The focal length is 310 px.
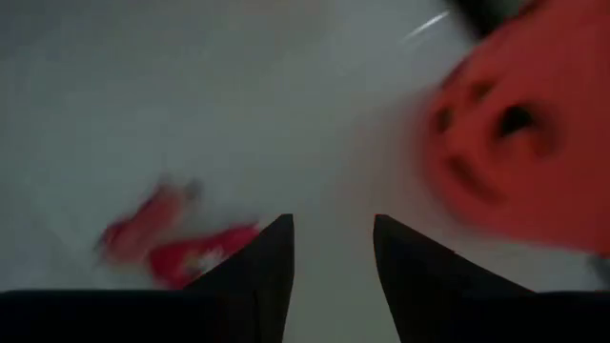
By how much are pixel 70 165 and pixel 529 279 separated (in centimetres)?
33.4

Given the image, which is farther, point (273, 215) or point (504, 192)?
point (273, 215)

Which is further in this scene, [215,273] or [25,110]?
[25,110]

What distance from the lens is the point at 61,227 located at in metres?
0.166

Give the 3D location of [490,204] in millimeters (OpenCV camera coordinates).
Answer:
(109, 18, 184)

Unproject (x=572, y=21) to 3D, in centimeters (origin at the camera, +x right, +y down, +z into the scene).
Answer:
(10.6, -6.1, 12.3)

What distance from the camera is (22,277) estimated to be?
0.158 metres

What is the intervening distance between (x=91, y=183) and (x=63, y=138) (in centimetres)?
3.0

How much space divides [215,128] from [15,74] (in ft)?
0.366

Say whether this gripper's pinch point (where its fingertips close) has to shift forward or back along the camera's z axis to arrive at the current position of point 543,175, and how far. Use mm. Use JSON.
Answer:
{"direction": "forward", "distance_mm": 33}

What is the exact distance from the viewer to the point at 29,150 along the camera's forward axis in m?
0.168

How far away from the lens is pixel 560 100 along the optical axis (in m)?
0.126

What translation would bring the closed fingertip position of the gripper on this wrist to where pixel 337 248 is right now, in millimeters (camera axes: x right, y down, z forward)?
(9, 32, 99)

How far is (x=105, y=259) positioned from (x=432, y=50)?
28.0 cm

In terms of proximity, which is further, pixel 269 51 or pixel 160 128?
pixel 269 51

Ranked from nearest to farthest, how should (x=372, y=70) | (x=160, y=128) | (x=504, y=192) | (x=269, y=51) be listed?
(x=504, y=192) < (x=160, y=128) < (x=269, y=51) < (x=372, y=70)

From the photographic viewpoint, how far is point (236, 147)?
0.660ft

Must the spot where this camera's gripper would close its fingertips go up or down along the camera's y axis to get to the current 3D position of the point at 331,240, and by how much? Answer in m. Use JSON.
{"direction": "down", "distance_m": 0.026}

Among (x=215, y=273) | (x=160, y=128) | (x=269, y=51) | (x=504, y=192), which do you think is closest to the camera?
(x=215, y=273)

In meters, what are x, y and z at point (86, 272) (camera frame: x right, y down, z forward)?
(-0.120, 0.053, 0.166)

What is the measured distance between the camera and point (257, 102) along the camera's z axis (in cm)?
21.1

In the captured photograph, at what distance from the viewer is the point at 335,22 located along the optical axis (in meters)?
0.240

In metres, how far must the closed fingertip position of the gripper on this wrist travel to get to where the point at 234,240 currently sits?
0.101

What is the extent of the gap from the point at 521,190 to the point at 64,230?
0.797 feet

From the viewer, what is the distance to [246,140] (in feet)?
0.668

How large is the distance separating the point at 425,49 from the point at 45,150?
276 mm

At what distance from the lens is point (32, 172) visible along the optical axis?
0.548ft
